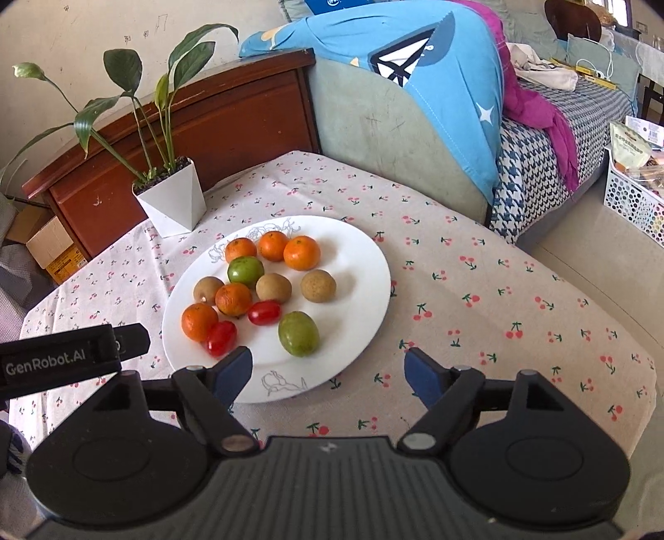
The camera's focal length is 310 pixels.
Find the real distance, not the image one, between the white plate seen at (349, 321) and the white faceted plant pot seen at (174, 205).
A. 6.4 in
B. 10.8 in
B
For my lab report, what is the width of the small orange fruit seen at (301, 252)?
A. 1.3 in
B. 0.7 in
A
Depth check: which is nearer the camera, the white plate or the white faceted plant pot?
A. the white faceted plant pot
B. the white plate
B
What's the length of the vector from the small red tomato seen at (266, 312) to the small orange fruit seen at (301, 252)?
A. 4.2 in
B. 2.4 in
B
